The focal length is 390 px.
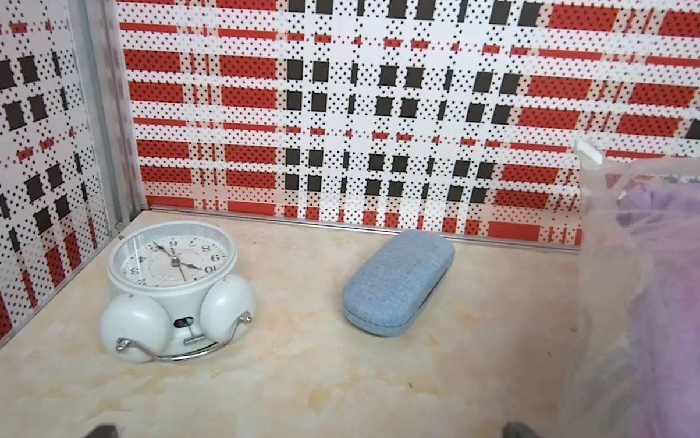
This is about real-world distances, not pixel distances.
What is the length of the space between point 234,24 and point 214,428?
1.266 ft

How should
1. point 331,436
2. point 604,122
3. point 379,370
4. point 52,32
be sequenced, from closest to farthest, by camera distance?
point 331,436 < point 379,370 < point 52,32 < point 604,122

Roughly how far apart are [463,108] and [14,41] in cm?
46.8

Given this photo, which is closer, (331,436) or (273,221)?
(331,436)

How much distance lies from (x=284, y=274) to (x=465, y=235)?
278mm

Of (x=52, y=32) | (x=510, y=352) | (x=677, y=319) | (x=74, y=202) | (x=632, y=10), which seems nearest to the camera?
(x=677, y=319)

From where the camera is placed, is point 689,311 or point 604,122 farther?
point 604,122

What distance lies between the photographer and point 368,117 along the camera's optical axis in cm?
48.8

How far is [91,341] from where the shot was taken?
0.933ft

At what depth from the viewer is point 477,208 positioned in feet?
1.800

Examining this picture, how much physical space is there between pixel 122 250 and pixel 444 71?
1.255 feet

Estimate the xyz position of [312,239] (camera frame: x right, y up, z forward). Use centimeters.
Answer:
(-4.6, -2.2, 45.3)

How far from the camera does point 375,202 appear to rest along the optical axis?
54.0 cm

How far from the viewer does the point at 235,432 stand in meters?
0.241

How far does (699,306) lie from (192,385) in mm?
273

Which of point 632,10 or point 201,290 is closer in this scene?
point 201,290

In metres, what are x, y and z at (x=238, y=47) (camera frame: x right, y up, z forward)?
(-0.132, 0.186, 0.443)

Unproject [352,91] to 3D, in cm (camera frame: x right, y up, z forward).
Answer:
(0.0, 14.3, 47.3)

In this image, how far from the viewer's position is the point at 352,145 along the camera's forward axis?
19.82 inches

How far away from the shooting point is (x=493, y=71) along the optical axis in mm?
469

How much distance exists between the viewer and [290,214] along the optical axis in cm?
53.7

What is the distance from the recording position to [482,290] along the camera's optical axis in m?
0.407

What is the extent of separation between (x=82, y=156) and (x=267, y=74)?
0.237 m
